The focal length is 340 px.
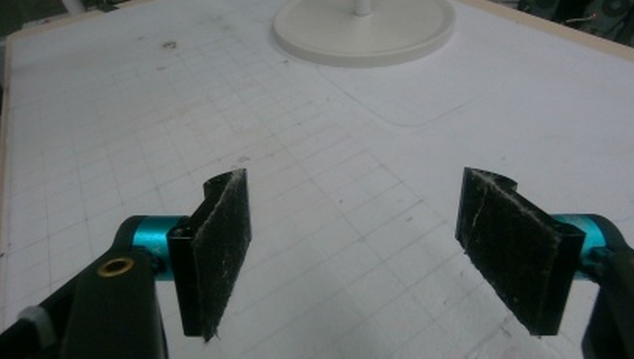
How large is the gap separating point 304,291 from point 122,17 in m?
0.488

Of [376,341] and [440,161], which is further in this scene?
[440,161]

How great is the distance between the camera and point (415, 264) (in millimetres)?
186

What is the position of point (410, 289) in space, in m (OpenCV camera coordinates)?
(0.049, 0.058, 0.177)

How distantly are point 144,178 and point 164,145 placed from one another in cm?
3.6

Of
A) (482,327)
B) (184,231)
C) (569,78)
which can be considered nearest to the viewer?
(184,231)

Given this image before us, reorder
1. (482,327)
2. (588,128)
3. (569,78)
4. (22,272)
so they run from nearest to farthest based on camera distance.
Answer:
(482,327) → (22,272) → (588,128) → (569,78)

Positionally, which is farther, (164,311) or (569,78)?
(569,78)

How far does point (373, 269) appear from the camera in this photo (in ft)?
0.611

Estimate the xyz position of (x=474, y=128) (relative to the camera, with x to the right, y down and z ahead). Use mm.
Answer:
(120, -39, 257)

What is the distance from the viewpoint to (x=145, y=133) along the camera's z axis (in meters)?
0.288

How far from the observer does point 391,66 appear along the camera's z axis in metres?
0.329

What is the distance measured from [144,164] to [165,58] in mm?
176

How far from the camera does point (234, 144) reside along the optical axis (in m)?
0.267

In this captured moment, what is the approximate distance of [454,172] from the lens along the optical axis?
0.230 m

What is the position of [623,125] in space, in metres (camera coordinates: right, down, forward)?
(0.227, -0.040, 0.247)

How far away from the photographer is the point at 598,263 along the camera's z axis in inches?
2.60

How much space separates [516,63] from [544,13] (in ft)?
4.470

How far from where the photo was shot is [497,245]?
84 millimetres

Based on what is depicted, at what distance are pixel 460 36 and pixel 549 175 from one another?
204 millimetres

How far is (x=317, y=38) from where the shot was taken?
358 mm

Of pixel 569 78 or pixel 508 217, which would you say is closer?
pixel 508 217

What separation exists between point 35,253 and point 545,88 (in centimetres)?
40.0
